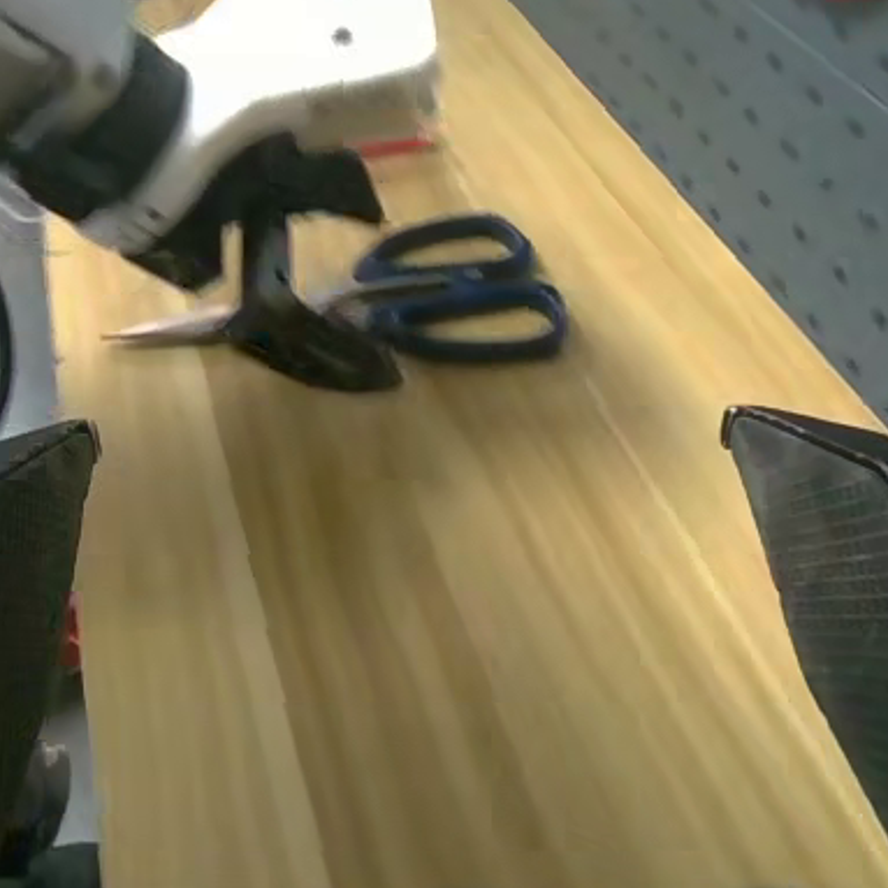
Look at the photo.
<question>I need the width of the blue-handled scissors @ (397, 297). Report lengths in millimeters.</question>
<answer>93 millimeters wide.</answer>
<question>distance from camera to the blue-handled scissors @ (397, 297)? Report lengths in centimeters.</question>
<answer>38.6 centimeters from the camera.</answer>
